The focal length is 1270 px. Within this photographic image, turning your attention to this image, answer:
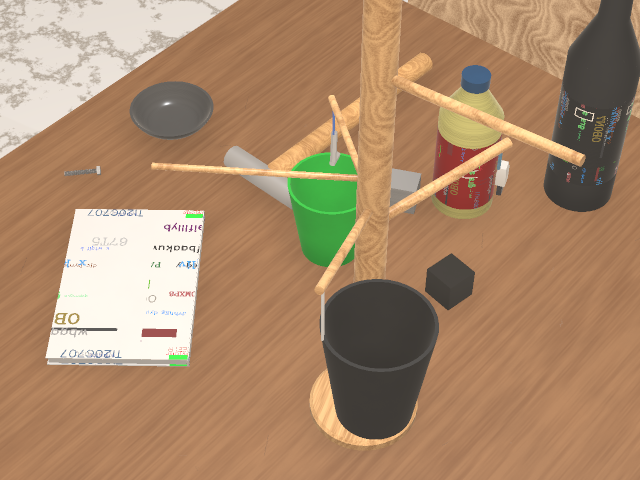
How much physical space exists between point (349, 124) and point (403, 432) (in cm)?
42.5

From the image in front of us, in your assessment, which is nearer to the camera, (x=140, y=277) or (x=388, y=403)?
(x=388, y=403)

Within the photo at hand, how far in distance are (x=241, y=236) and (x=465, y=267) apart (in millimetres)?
248

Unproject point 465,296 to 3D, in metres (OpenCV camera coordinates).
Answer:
(0.150, 0.058, 1.311)

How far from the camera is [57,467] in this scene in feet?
3.85

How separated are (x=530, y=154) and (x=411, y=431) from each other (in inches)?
16.31

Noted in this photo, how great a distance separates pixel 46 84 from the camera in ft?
9.88

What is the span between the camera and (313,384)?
1.23 m

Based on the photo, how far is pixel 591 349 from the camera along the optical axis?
1269 millimetres

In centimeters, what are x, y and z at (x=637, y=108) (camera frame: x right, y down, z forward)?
(46.2, -19.1, 184.6)

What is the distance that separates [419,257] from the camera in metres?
1.35

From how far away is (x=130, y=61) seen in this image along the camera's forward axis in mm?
3072

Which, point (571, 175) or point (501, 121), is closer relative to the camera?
point (501, 121)

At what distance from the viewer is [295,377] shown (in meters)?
1.24

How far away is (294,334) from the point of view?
1281 mm

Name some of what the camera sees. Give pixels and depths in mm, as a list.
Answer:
- book (128, 289): 1307 mm
- bottle (465, 145): 1314 mm

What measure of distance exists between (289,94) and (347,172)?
0.23 m
